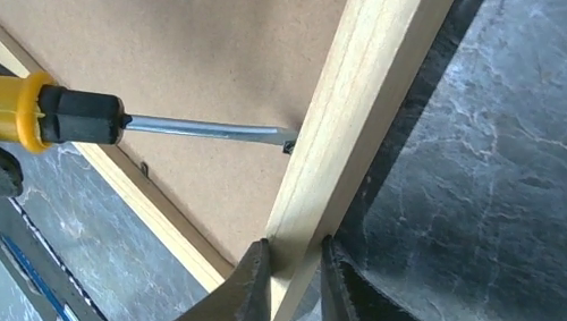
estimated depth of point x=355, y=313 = 9 centimeters
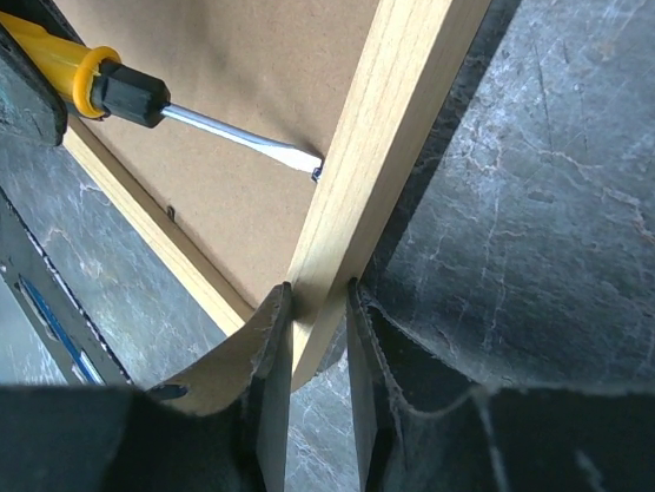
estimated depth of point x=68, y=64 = 13 centimeters
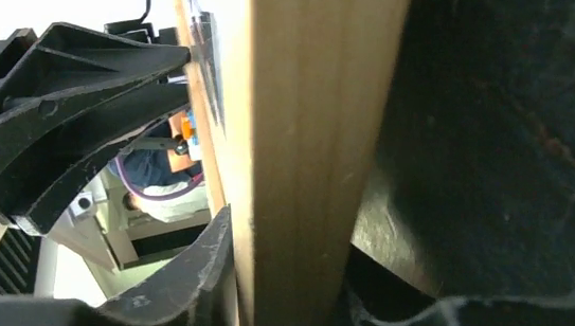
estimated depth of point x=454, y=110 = 8 centimeters
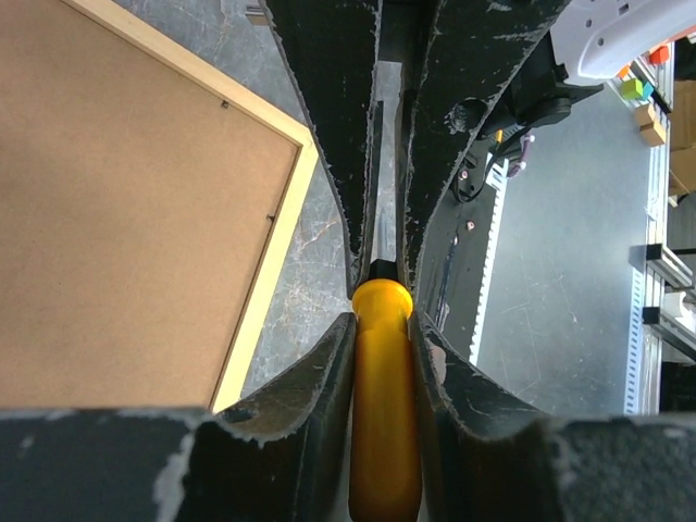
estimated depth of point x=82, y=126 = 31 centimeters
